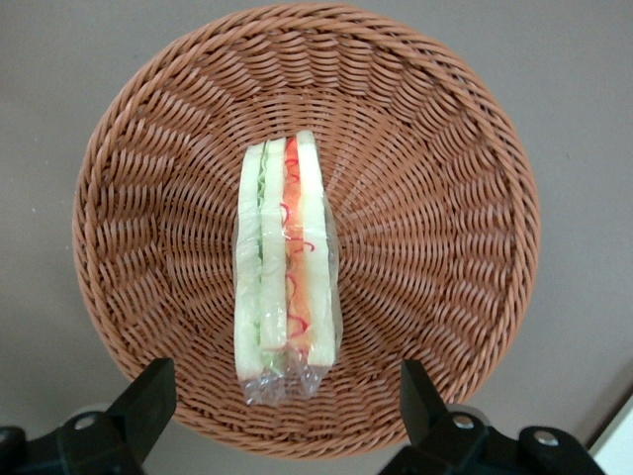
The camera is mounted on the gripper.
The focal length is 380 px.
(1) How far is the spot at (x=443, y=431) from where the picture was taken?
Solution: approx. 10.0 cm
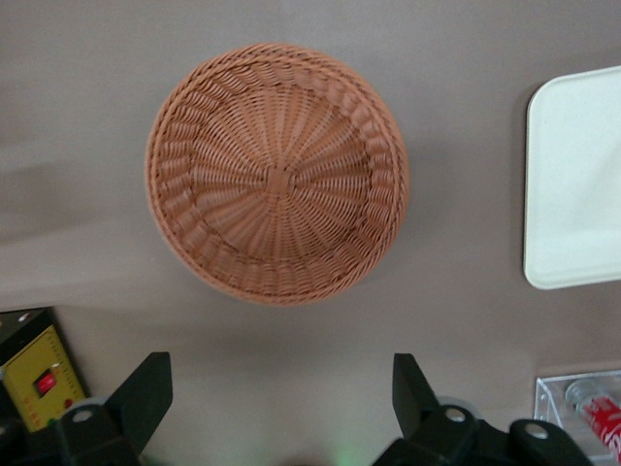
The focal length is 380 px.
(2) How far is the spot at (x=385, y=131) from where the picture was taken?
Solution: approx. 39.0 cm
